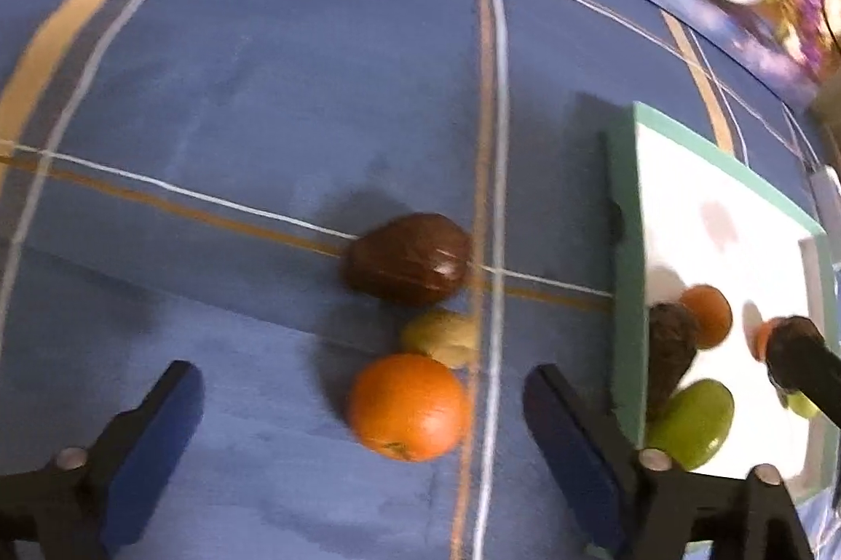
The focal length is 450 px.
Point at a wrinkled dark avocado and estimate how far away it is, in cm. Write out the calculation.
Position in the image: (416, 258)
Edge pixels: (349, 245), (467, 268)
Size in the image = √((467 - 349)² + (268 - 245)²) = 120 px
True size ≈ 4.2 cm
Distance from the camera = focal length × true size / size in the image = 450 × 4.2 / 120 = 15.8 cm
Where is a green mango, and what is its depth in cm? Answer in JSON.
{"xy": [690, 429], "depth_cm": 14.4}
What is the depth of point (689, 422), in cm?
14.6
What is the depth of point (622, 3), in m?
0.29
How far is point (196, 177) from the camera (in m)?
0.17
